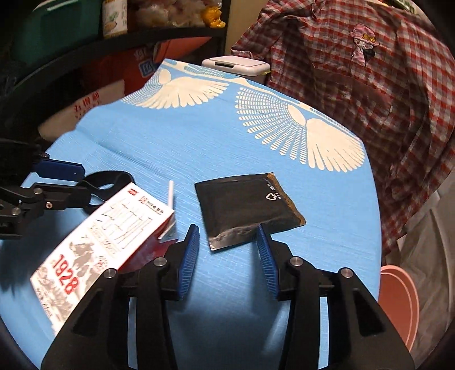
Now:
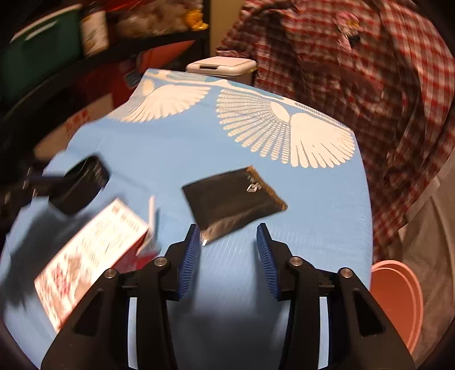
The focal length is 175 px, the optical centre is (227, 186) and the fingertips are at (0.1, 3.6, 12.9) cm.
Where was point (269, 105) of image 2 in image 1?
[287, 107]
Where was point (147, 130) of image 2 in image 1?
[163, 118]
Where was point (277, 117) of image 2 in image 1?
[294, 120]
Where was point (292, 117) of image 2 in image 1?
[308, 121]
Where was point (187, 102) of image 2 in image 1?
[206, 96]
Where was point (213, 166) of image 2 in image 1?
[233, 160]
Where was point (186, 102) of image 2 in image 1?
[204, 95]
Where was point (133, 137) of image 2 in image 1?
[149, 123]
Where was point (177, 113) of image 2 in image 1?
[195, 105]
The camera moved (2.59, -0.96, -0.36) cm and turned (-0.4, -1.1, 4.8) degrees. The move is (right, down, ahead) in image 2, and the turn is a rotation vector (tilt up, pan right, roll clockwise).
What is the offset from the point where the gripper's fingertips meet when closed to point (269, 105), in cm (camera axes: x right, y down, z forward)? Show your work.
Match in image 1: (287, 107)
Lens distortion: too large to triangulate
Estimated depth ≈ 29.3 cm
Right of the camera ≈ 7.8 cm
Down from the camera ≈ -15.0 cm
From the fingertips = (right, down, depth) - fingertips = (7.8, -15.0, 29.3) - (0.1, 3.6, 12.9) = (7.7, -18.6, 16.4) cm
Between the fingers? no
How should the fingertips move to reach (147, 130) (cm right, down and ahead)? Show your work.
Match in image 1: (163, 118)
Lens distortion: too large to triangulate
Estimated depth ≈ 24.4 cm
Right of the camera ≈ -12.6 cm
Down from the camera ≈ -8.8 cm
From the fingertips = (right, down, depth) - fingertips = (-12.6, -8.8, 24.4) - (0.1, 3.6, 12.9) = (-12.7, -12.4, 11.5) cm
Between the fingers? no
